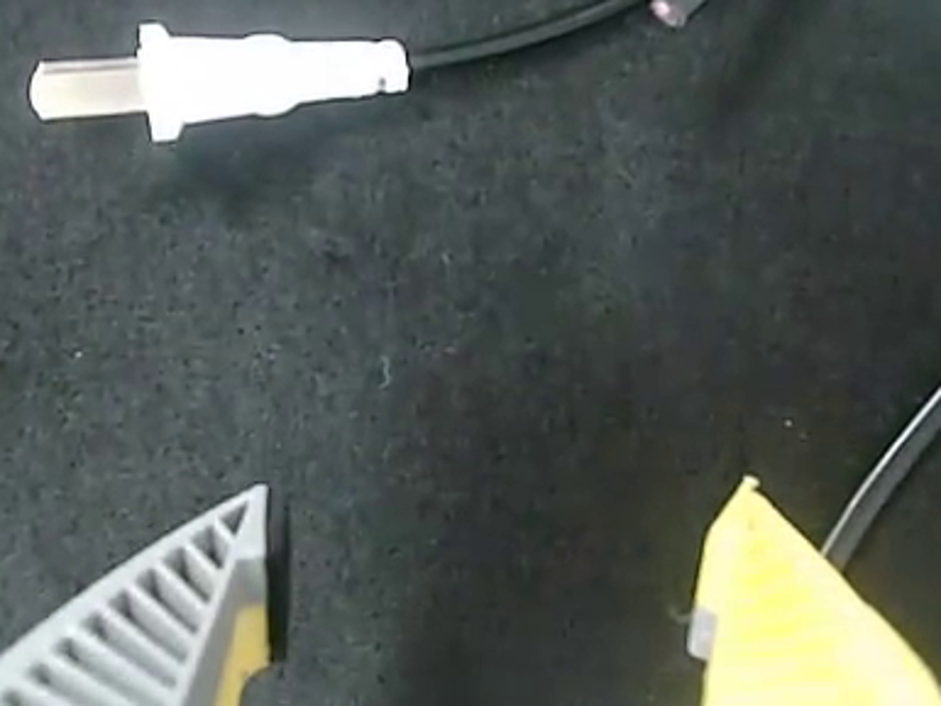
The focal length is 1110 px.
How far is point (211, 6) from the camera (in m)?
0.173
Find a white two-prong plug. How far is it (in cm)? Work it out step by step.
Pixel: (218, 76)
Edges: (34, 74), (360, 97)
Size in the image = √((360 - 34)² + (97 - 74)²) = 327 px
Actual size ≈ 4.8 cm
Distance from the camera = focal length · actual size / size in the image = 1110 · 4.8 / 327 = 16.3 cm
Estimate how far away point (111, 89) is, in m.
0.160
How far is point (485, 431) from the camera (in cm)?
16.3
